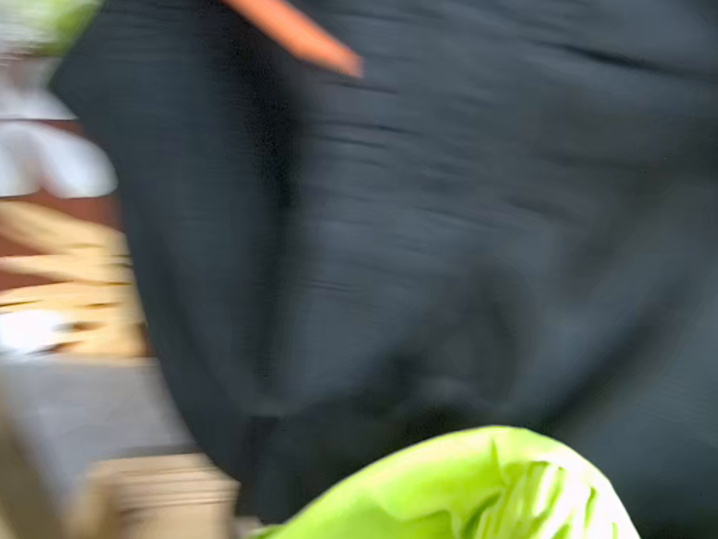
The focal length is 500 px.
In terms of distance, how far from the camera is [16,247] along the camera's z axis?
58.0cm

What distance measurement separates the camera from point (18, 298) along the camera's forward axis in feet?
2.01

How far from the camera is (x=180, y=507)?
47.2 cm

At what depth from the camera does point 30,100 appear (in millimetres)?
503

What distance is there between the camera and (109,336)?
2.085ft

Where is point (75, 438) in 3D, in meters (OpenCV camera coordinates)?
(-0.252, 0.151, 0.541)

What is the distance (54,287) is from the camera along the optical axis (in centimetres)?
60.5

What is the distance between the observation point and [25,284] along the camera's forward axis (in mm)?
604

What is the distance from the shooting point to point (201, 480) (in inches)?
18.34

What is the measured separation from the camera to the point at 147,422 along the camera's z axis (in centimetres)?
55.8
